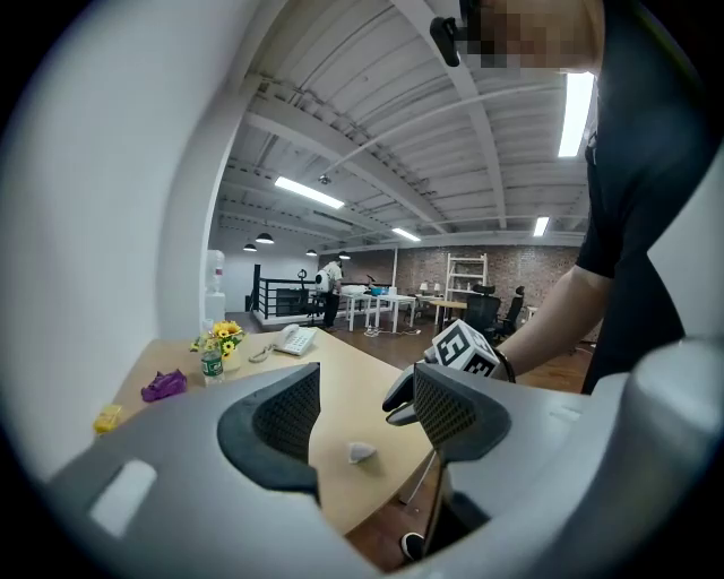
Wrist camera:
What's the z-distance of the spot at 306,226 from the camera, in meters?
5.197 meters
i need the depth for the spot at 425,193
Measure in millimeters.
3166 millimeters
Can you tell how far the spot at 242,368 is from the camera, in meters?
0.547 meters
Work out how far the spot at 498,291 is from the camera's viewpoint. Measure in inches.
154.8 inches
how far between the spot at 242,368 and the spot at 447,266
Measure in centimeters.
526.7 centimeters
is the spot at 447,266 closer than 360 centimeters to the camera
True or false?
false
